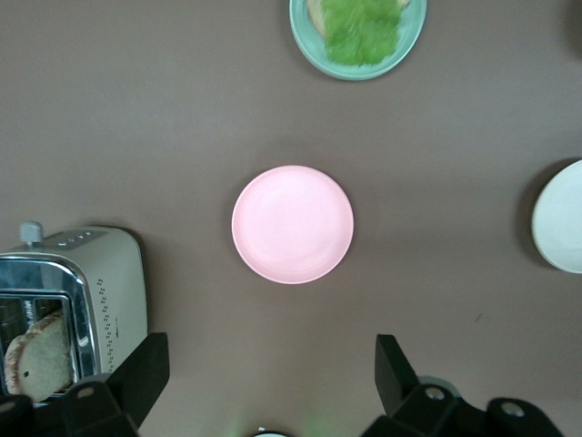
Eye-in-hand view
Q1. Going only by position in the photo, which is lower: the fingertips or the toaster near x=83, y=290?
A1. the fingertips

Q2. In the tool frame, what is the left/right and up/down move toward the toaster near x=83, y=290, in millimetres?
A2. left 265 millimetres, down 52 millimetres

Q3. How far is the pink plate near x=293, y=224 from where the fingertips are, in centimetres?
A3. 44.0 centimetres

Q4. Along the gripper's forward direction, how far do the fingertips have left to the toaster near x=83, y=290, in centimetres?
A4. 28.8 centimetres

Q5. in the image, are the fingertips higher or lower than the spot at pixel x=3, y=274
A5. lower

